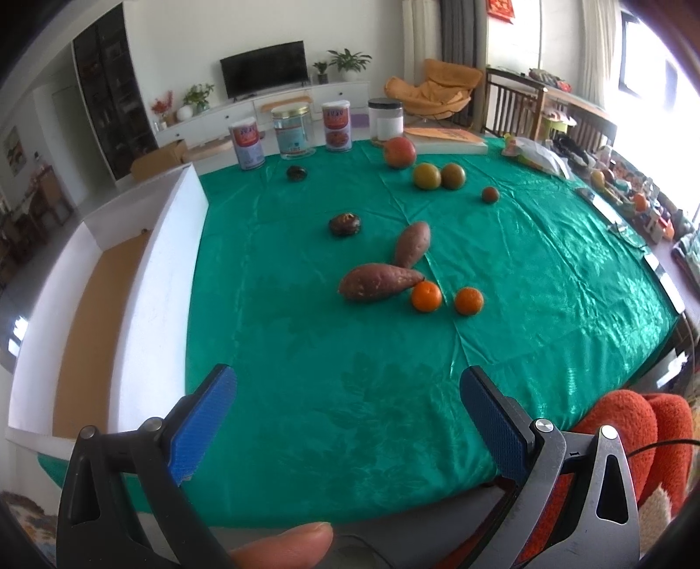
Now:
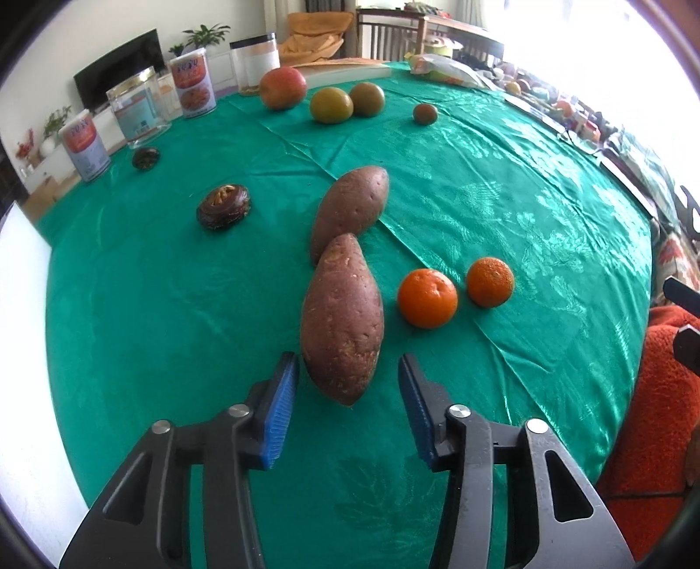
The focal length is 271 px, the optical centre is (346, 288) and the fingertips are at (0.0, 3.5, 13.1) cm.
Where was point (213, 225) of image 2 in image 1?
[337, 232]
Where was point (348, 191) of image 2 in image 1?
[411, 235]
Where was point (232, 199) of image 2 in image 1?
[350, 222]
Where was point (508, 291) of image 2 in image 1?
[475, 308]
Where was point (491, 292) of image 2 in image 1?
[464, 304]
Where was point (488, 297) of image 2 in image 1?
[462, 307]
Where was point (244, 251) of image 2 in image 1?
[350, 251]
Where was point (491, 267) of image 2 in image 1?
[469, 292]
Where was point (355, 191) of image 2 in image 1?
[415, 236]
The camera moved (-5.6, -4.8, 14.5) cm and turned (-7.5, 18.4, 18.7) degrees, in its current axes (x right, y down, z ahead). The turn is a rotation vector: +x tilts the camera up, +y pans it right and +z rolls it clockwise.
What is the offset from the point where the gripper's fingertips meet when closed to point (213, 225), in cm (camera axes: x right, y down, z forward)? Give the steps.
Same point in image 1: (337, 232)
Lens distortion: too large to triangulate
Depth ≈ 18.0 cm
Right of the camera ≈ -9.9 cm
Down from the camera ≈ -4.7 cm
Offset = (right, down, depth) - fingertips = (-9.9, -4.7, 18.0) - (0.0, 3.5, 13.1) = (-9.9, -8.2, 4.9) cm
Would the fingertips close on that exact spot? no
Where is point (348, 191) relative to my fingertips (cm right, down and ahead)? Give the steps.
Same point in image 1: (411, 235)
Lens distortion: small
Corrected for the turn = (411, 235) rotated by (7.5, -18.4, -18.7) degrees = (298, 194)
Shift in x = 298 - 348 = -50 px
Pixels from centre = 298 - 346 = -48 px
Depth = (focal length * move right - pixels from centre * move ahead) / shift = (271 * (-5.6) - (-48) * 14.5) / (-50) = (-1517.6 - (-696)) / (-50) = -821.6 / (-50) = 16.4 cm
Right of the camera ≈ 0.2 cm
Down from the camera ≈ -6.2 cm
Offset = (right, down, depth) - fingertips = (0.2, -6.2, 16.4) - (0.0, 3.5, 13.1) = (0.2, -9.7, 3.3) cm
Would the fingertips close on that exact spot? no
